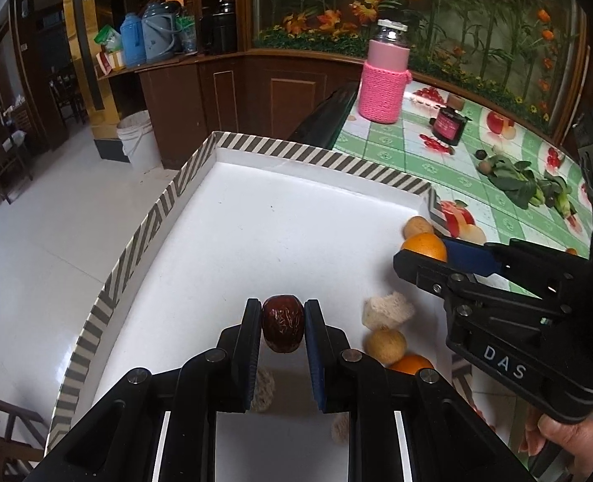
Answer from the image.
- Give me the difference in range between the spot at (341,80) and the spot at (463,100), the first being farther.
- about 71.8 cm
- How far away does the spot at (266,285) sit from the point where this was shot?
- about 17.5 cm
- The spot at (266,285) is how far from the spot at (480,177)?
- about 37.4 cm
- Find out if the spot at (433,339) is farther than 30 cm from the camera
- no
- how much deeper in the frame is the spot at (480,177) than the spot at (363,384)
- about 25.9 cm
